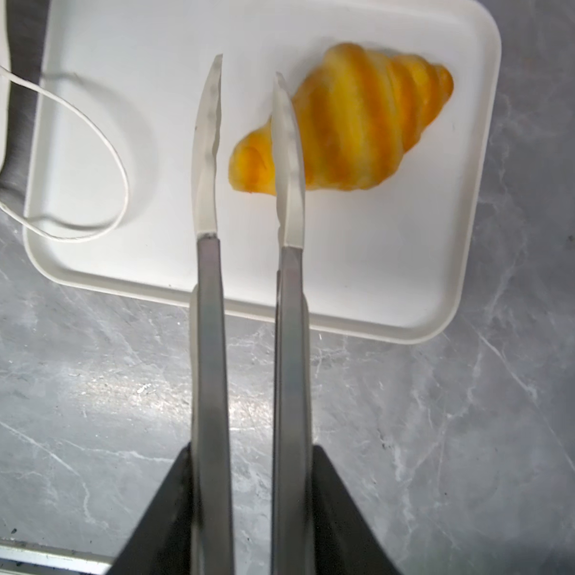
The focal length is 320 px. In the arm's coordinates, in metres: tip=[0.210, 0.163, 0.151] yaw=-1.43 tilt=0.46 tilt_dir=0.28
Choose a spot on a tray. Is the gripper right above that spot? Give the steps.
Tray: pixel (391, 278)
Going straight down, the gripper lands at: (247, 462)
Error right in the picture ~ 0.094 m
Error up in the picture ~ 0.048 m
Picture right, in the arm's axes = (cos(yaw), sin(yaw)) = (cos(-1.43), sin(-1.43)) = (0.140, -0.990)
Picture up, in the arm's axes = (-sin(yaw), cos(yaw)) = (0.990, 0.140)
Move = error right * picture right + error up * picture up = 0.094 * (0.140, -0.990) + 0.048 * (0.990, 0.140) = (0.061, -0.086) m
Goal = tip + move = (0.210, 0.163) + (0.061, -0.086) = (0.271, 0.077) m
Distance to move = sqrt(0.061**2 + (-0.086)**2) = 0.105 m
Lined up (within 0.02 m)? 0.105 >= 0.02, so no
